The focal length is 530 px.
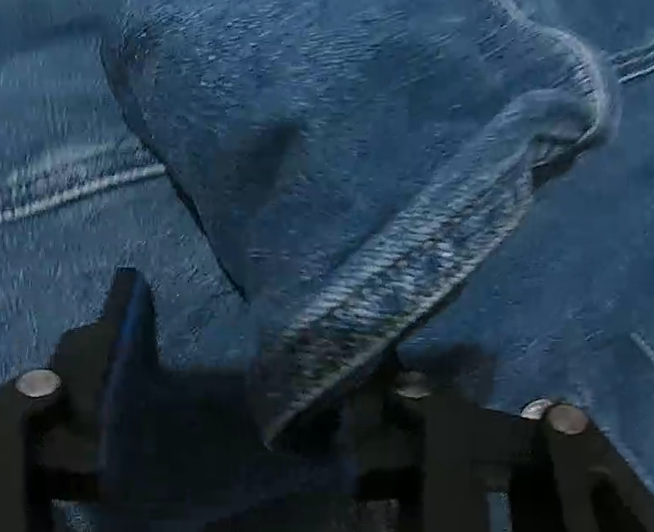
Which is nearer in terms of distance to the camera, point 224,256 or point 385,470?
point 385,470

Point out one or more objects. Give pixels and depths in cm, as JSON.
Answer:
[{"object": "blue denim jacket", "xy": [46, 149], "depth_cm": 12.1}]

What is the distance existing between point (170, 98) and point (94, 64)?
0.045m

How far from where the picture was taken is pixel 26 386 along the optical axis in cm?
7.4

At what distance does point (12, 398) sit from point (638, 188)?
7.22 inches

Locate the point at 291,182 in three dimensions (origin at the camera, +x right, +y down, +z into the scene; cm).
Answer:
(-0.6, -1.5, 9.6)

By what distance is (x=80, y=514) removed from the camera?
110 millimetres

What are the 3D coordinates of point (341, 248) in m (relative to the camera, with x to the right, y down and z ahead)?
(0.002, -0.003, 0.088)

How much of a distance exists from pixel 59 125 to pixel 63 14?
40mm

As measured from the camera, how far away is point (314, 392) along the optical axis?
89 millimetres

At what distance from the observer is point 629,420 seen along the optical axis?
0.160m

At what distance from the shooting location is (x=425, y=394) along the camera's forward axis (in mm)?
85

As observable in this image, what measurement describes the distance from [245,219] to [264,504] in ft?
0.254

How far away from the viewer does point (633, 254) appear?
15.5 centimetres

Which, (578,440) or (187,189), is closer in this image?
(578,440)

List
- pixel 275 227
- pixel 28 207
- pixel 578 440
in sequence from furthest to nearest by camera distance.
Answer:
pixel 28 207
pixel 275 227
pixel 578 440

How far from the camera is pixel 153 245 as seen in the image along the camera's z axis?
12.4cm

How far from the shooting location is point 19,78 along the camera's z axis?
0.122 meters
